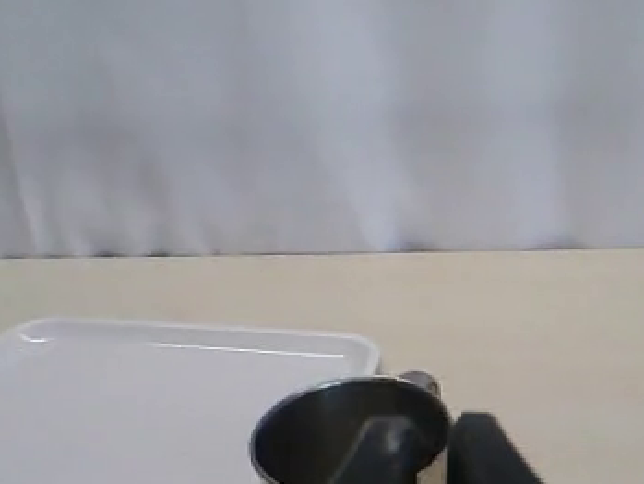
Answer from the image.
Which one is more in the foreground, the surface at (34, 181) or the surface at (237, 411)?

The surface at (237, 411)

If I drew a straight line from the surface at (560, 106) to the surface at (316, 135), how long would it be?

185 mm

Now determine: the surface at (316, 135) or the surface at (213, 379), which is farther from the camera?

The surface at (316, 135)

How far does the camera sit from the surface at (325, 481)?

412 mm

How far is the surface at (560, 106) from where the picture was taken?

661 mm

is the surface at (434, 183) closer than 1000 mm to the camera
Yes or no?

Yes

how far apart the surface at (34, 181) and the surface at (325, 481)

460 mm

